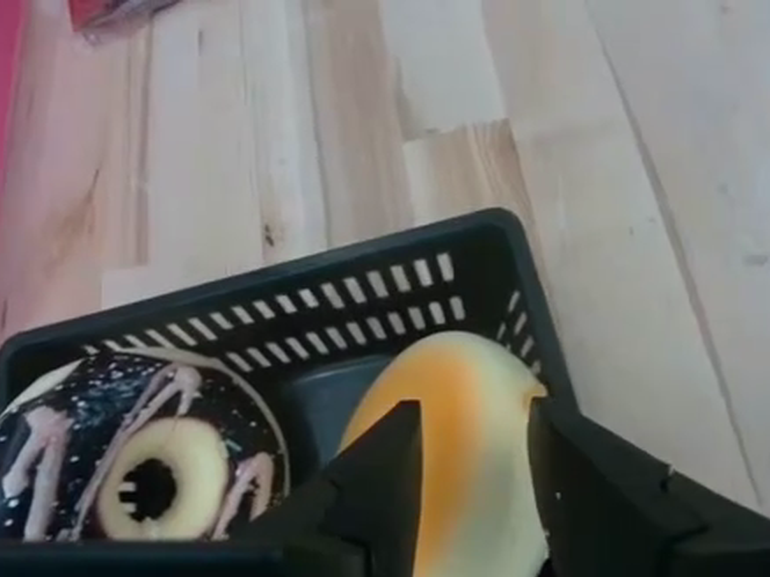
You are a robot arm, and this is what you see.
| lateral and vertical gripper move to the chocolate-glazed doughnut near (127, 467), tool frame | 9 cm left; 3 cm down |
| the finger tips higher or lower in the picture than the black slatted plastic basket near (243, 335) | lower |
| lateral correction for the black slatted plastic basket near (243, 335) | 7 cm left |
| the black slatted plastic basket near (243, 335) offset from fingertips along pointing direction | 7 cm |
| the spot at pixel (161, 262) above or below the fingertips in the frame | above |
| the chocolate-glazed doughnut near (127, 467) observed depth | 14 cm |
